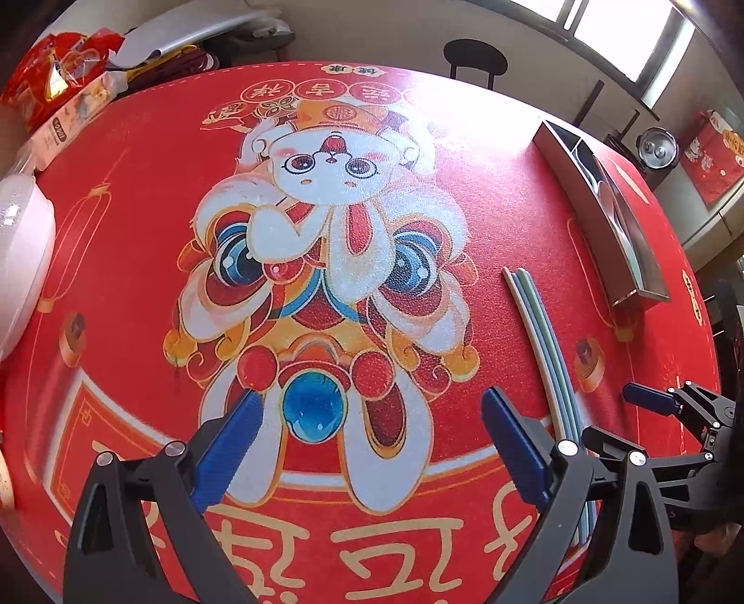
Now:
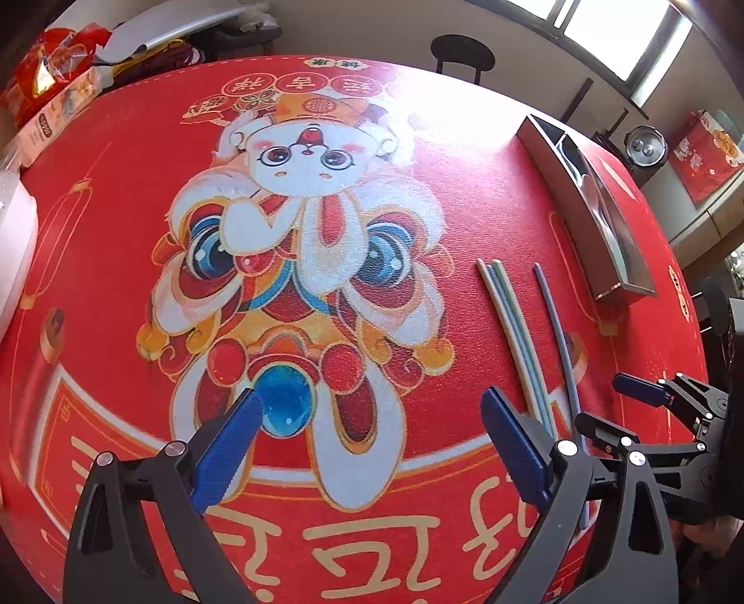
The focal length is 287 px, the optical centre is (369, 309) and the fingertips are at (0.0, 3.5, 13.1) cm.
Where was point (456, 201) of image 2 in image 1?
[478, 209]
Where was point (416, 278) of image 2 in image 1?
[443, 286]
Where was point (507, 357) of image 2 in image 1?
[530, 363]
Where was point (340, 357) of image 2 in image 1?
[370, 364]
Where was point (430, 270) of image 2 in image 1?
[456, 279]
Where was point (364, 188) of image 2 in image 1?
[389, 196]
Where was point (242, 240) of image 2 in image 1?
[270, 248]
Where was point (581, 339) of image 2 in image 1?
[598, 345]
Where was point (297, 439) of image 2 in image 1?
[329, 444]
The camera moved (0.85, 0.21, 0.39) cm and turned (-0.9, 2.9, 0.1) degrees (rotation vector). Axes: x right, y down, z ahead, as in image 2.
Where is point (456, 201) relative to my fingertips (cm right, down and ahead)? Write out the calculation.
Match in image 1: (478, 209)
Lens distortion: small
Without the rotation = (478, 209) rotated by (0.9, -2.9, -0.1) degrees = (462, 206)
Disparity in x = 462 − 456 = 6 px, too small to triangulate
Estimated depth ≈ 22.1 cm
Right of the camera ≈ 7.3 cm
Down from the camera ≈ -9.1 cm
From the fingertips = (right, down, depth) − fingertips = (7.3, -9.1, 22.1) − (0.0, 3.5, 13.1) = (7.3, -12.6, 9.0) cm
Between the fingers? no
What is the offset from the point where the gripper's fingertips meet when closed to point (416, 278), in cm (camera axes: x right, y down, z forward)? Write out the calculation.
Match in image 1: (443, 286)
Lens distortion: small
Without the rotation = (443, 286) rotated by (0.9, -2.9, -0.1) degrees = (428, 282)
Disparity in x = 428 − 416 = 12 px
Pixels from centre = 428 − 369 = 59 px
Depth = (focal length × move right − pixels from centre × move ahead) / disparity = (287 × 0.85 − 59 × 0.39) / 12 = (243.95 − 23.01) / 12 = 220.94 / 12 = 18.4 cm
Right of the camera = (x − centre x) × depth / focal length = (416 − 369) × 18.4 / 287 = 3.0 cm
Down from the camera = (y − centre y) × depth / focal length = (278 − 309) × 18.4 / 287 = -2.0 cm
From the fingertips = (right, down, depth) − fingertips = (3.0, -2.0, 18.4) − (0.0, 3.5, 13.1) = (3.0, -5.5, 5.3) cm
Between the fingers? no
